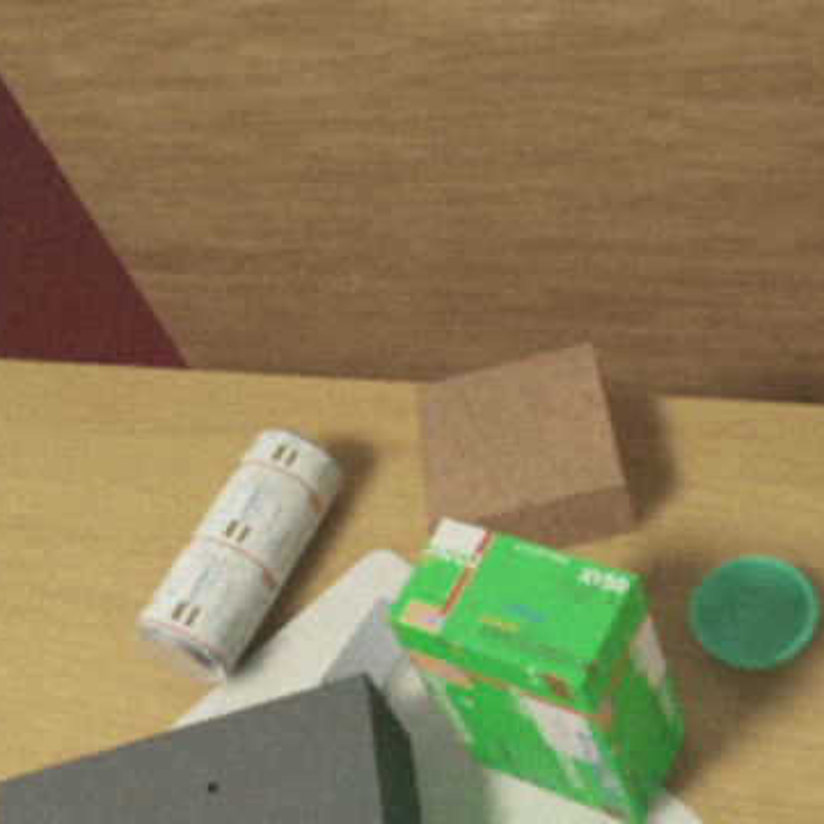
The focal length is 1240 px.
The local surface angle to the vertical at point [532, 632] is 90 degrees.
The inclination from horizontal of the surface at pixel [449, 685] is 90 degrees.
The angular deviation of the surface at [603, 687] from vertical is 0 degrees.
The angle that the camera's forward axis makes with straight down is 45 degrees.
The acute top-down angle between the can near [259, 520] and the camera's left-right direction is 63 degrees.
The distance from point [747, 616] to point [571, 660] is 165 mm.
